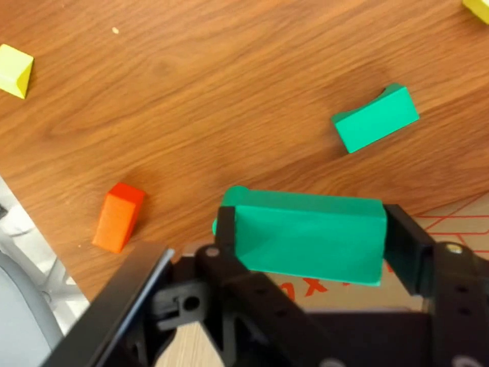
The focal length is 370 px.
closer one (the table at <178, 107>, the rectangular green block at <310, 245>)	the rectangular green block
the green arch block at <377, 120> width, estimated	3.3 cm
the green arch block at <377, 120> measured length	6.5 cm
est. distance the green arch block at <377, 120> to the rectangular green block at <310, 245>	19.4 cm
